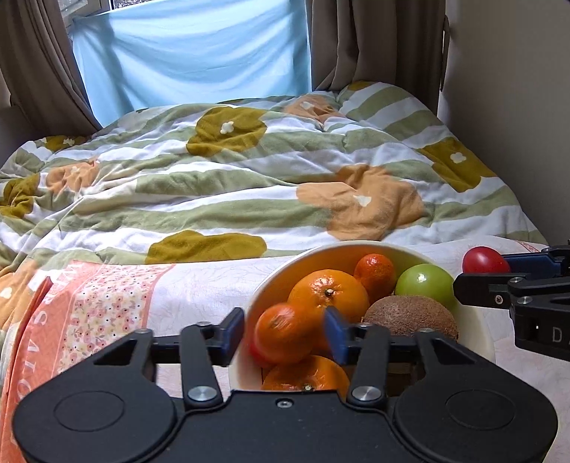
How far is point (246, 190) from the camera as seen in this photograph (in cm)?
64.1

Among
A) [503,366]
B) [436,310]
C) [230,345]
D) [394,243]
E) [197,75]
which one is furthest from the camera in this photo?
[197,75]

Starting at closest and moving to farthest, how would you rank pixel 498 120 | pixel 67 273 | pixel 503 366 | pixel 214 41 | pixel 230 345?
pixel 230 345 < pixel 503 366 < pixel 67 273 < pixel 498 120 < pixel 214 41

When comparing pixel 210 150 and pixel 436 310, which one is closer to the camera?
pixel 436 310

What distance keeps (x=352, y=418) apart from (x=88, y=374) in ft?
0.237

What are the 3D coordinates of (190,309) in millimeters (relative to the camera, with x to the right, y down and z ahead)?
(-88, 72, 241)

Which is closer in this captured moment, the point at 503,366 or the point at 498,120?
the point at 503,366

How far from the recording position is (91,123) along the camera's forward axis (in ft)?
3.651

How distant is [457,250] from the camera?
27.4cm

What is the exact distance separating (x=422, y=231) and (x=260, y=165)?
0.424m

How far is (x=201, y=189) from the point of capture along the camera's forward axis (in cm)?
67.0

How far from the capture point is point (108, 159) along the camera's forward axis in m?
0.798

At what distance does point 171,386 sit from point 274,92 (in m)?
1.360

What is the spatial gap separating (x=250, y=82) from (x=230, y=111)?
0.515m

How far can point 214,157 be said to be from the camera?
2.473 feet

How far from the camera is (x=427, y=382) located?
0.059 m

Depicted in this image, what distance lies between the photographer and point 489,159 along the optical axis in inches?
33.71

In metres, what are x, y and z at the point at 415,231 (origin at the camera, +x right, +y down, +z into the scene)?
(0.276, -0.002, 0.542)

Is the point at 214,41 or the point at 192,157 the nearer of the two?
the point at 192,157

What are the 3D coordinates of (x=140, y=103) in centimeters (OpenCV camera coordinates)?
(-75.3, -68.6, 121.2)

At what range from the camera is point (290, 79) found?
1240 mm

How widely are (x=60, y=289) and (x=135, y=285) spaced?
124 millimetres

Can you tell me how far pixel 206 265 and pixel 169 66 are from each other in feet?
4.172
